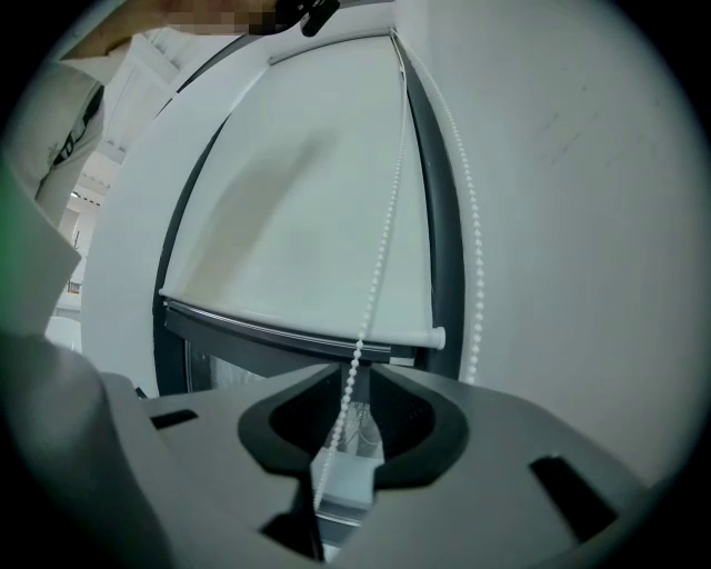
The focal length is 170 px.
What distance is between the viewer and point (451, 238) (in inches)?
7.37

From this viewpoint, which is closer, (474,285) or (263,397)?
(263,397)

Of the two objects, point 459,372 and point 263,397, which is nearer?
point 263,397

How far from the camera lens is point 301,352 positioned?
0.835ft

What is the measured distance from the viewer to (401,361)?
0.21 meters

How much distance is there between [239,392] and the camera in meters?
0.05

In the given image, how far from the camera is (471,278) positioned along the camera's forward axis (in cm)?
16.5

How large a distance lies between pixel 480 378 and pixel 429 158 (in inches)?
11.79

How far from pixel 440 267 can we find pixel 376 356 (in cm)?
14.5

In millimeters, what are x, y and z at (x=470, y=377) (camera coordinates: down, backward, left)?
(101, -142, -121)

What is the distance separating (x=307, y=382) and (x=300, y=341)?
193 mm

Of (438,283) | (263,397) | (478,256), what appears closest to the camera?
(263,397)

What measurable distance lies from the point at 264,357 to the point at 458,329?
1.028ft

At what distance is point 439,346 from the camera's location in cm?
16.9

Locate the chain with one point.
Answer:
[372, 295]

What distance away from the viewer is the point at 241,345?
286 mm

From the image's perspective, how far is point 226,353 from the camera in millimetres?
293

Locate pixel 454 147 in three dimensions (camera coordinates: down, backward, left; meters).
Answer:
(-0.192, -0.182, -0.142)
